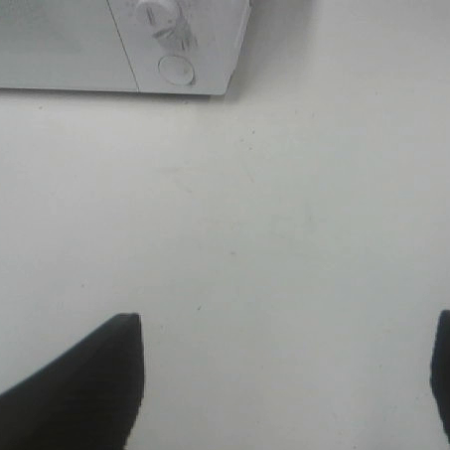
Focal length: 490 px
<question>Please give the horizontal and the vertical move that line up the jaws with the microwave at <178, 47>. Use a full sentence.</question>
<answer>The sideways and vertical offset from the gripper's axis to the microwave at <178, 47> is 9 centimetres left and 6 centimetres up.</answer>
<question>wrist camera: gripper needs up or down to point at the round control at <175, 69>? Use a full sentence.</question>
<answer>In the wrist camera frame, the gripper points at the round control at <175, 69> by going up.</answer>
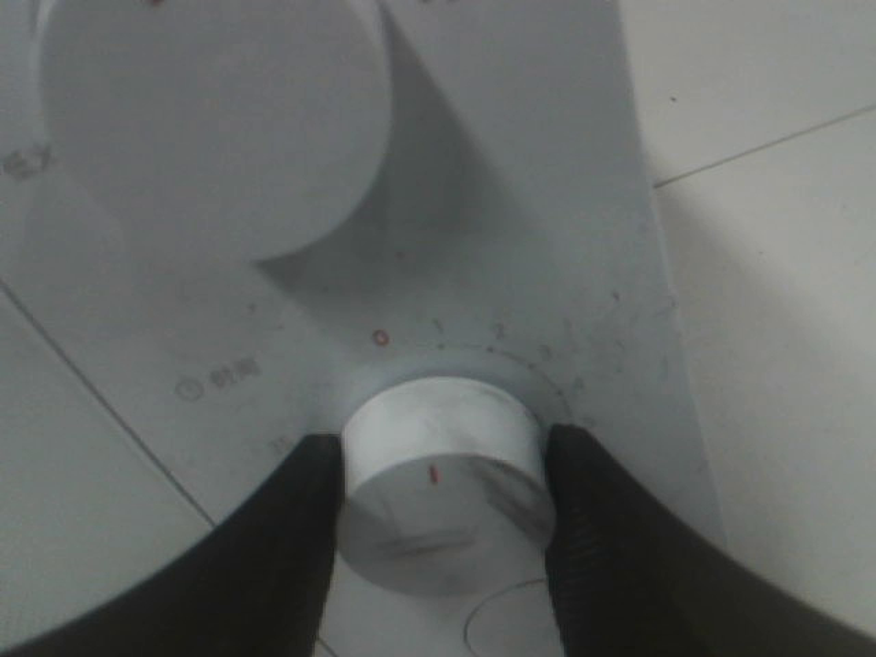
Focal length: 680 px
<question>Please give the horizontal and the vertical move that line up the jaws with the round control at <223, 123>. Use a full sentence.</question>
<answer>The sideways and vertical offset from the gripper's axis to the round control at <223, 123> is 2 centimetres left and 6 centimetres up.</answer>
